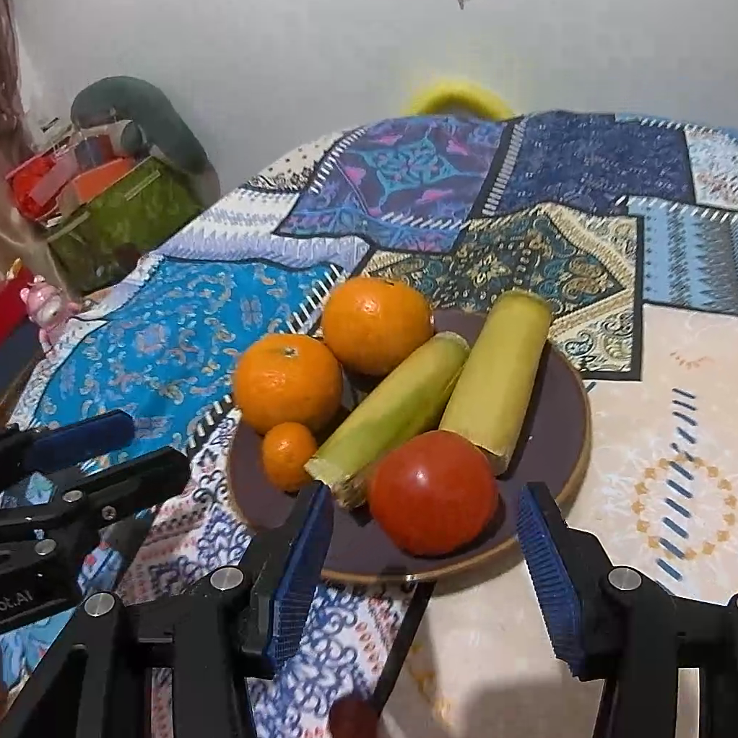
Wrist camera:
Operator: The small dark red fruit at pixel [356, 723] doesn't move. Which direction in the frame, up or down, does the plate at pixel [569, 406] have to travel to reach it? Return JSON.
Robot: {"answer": "down"}
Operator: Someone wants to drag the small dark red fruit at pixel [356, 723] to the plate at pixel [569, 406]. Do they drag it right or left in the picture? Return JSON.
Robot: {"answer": "right"}
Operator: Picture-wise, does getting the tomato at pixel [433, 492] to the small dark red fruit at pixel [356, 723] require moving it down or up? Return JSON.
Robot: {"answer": "down"}
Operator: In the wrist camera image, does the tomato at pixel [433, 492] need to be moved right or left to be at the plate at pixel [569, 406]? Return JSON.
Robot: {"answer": "right"}
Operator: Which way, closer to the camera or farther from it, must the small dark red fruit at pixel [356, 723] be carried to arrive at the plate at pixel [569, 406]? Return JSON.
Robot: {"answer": "farther"}
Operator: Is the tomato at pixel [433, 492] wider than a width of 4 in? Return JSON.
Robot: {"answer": false}
